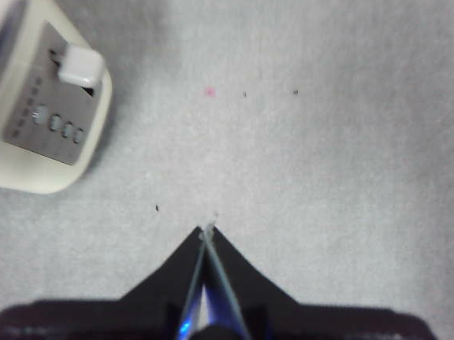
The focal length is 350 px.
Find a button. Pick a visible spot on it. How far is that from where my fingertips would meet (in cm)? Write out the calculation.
Where the fingertips would meet: at (211, 233), depth ~ 13.4 cm
Button: at (40, 114), depth ~ 24.5 cm
Forward = object depth - fingertip depth = 24.5 - 13.4 = 11.1 cm
Right of the fingertips ~ -11.7 cm
Down from the fingertips ~ -6.1 cm
Total distance = sqrt(forward**2 + right**2 + down**2) = sqrt(11.1**2 + (-11.7)**2 + (-6.1)**2) = 17.2 cm
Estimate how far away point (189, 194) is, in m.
0.356
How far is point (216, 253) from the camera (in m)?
0.106
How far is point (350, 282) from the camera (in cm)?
33.5
